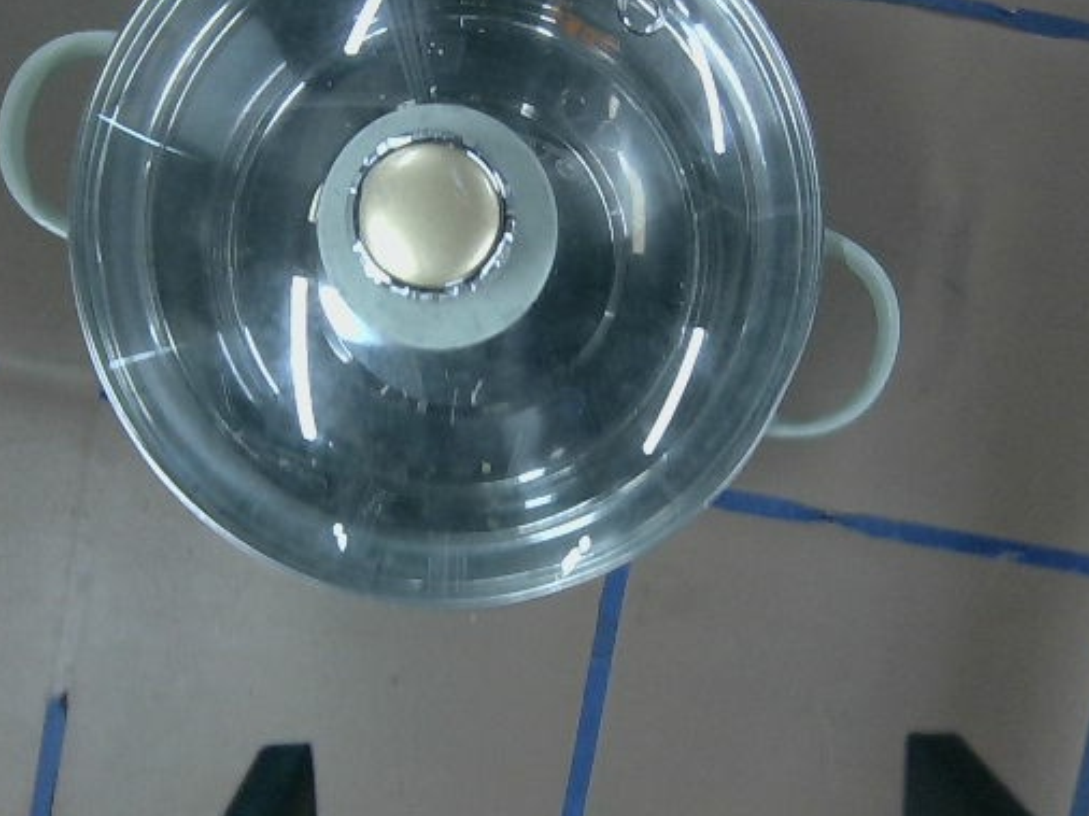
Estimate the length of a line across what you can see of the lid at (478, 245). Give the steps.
Actual span ≈ 24.0 cm
Endpoints: (72, 245), (818, 245)
Span in the image = 818 - 72 = 746 px
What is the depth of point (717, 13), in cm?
32.6
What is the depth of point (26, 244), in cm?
45.6
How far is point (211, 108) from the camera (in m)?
0.348
